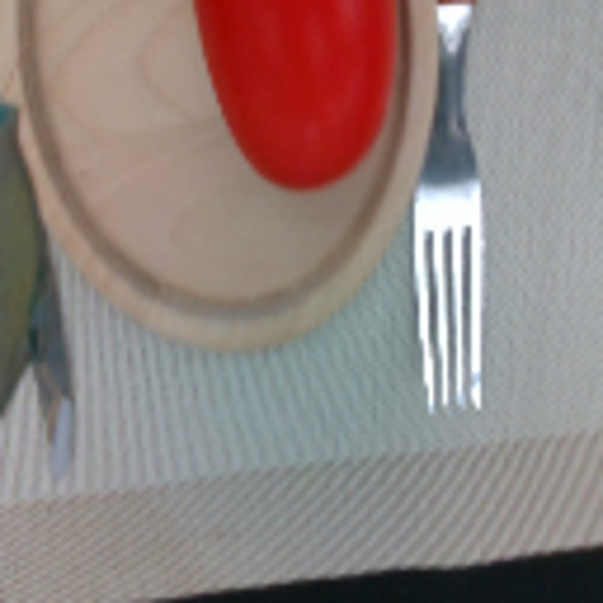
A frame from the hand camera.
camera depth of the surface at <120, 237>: 161 mm
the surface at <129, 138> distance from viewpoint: 154 mm
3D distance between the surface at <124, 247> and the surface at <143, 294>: 11 mm
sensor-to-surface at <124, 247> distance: 162 mm
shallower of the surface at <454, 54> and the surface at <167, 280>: the surface at <454, 54>
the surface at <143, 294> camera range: 163 mm
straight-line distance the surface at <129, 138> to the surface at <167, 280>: 31 mm
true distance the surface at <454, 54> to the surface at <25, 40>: 106 mm
